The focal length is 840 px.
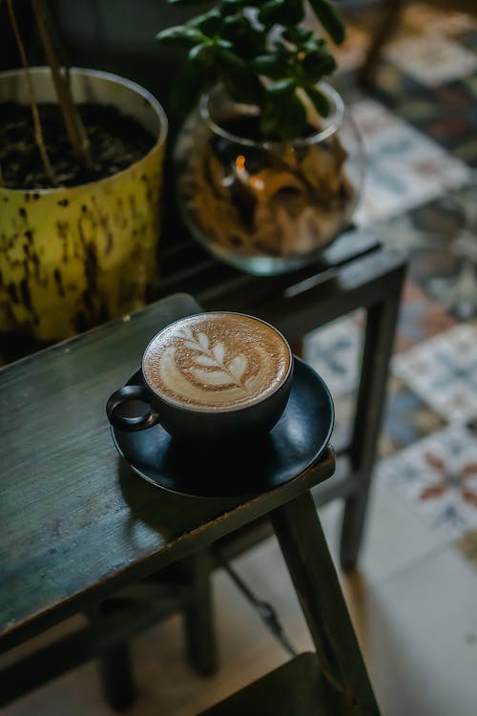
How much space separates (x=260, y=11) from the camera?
0.79m

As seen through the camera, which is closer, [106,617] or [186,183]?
[186,183]

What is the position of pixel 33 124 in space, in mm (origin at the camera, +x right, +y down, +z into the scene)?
(-206, -234, 848)

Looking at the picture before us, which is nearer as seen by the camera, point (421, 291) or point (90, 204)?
point (90, 204)

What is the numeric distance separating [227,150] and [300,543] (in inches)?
17.1

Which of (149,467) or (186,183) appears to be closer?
(149,467)

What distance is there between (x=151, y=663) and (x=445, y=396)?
2.64ft

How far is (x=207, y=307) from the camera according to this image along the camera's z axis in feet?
3.17

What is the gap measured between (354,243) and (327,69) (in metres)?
0.28

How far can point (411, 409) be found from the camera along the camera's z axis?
5.63 ft

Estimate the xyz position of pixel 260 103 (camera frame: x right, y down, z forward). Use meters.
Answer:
(0.02, -0.25, 0.83)

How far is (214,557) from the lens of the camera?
3.88 feet

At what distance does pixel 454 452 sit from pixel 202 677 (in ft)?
2.14

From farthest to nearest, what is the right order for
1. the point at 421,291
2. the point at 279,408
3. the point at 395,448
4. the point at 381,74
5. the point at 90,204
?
the point at 381,74
the point at 421,291
the point at 395,448
the point at 90,204
the point at 279,408

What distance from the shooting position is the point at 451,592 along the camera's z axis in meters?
1.41

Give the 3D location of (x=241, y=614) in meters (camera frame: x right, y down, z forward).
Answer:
(0.01, 0.42, 1.40)

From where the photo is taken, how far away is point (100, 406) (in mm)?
662

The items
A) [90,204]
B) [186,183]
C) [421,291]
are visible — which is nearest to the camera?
[90,204]

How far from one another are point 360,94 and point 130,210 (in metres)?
1.93

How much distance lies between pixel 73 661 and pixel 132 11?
0.81 meters

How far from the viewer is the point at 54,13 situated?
1.01 meters

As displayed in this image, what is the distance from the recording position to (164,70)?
107cm

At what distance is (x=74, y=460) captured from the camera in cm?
62
